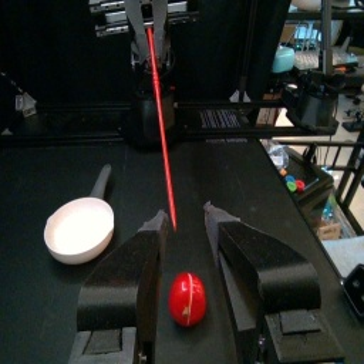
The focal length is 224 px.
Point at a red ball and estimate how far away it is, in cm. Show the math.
Position in the image: (187, 297)
Edges: (168, 299), (206, 299)
Span in the image = 206 - 168 = 38 px
Real span: about 5.3 cm
Depth = focal length * real span / span in the image = 224 * 5.3 / 38 = 31.2 cm
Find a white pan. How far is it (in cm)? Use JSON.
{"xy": [80, 228], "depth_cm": 42.2}
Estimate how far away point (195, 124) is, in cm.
71.6
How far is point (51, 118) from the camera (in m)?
0.72
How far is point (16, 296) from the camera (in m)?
0.34
